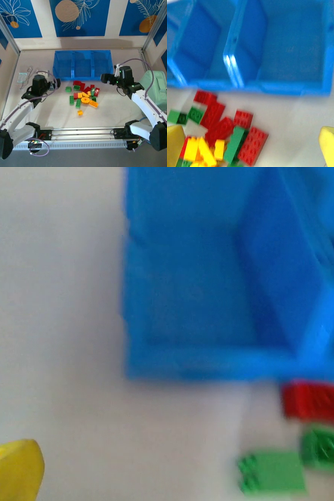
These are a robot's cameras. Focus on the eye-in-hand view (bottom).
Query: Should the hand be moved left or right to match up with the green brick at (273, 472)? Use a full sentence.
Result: Compared with the jaws, the green brick at (273, 472) is off to the right.
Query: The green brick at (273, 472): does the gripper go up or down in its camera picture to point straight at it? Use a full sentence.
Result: For the fingers to point right at the green brick at (273, 472), the wrist-cam view says move down.
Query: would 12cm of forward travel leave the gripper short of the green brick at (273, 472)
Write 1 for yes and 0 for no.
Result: 0
